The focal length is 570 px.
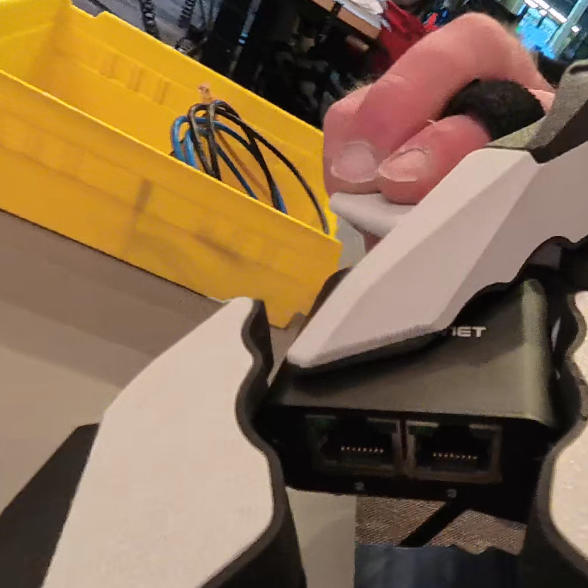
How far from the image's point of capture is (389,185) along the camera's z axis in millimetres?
140

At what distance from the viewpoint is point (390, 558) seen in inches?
15.20

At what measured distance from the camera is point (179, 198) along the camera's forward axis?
0.430 m

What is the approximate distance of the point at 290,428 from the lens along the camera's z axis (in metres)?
0.098

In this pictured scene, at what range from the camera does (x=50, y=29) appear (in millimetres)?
567

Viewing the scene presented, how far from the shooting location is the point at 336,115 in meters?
0.183

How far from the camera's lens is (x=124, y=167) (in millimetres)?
423

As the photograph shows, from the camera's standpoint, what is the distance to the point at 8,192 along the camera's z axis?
0.454 meters

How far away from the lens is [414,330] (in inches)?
3.97
